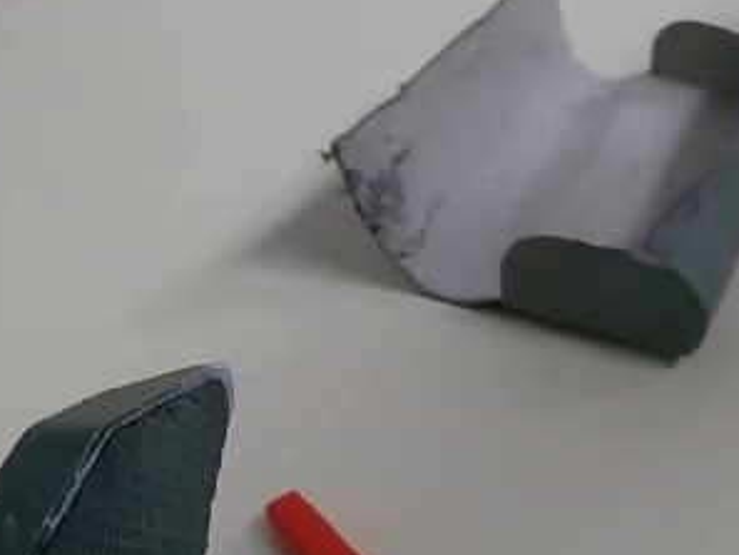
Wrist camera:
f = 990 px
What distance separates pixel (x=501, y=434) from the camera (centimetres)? 23.1cm
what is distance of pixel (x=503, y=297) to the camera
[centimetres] 26.8cm
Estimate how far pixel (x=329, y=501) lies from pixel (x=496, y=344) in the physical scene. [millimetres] 66mm
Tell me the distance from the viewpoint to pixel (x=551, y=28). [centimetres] 37.2cm
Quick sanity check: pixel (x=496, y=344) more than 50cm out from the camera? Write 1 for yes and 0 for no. 0
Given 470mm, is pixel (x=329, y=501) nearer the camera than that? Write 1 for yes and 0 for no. 1
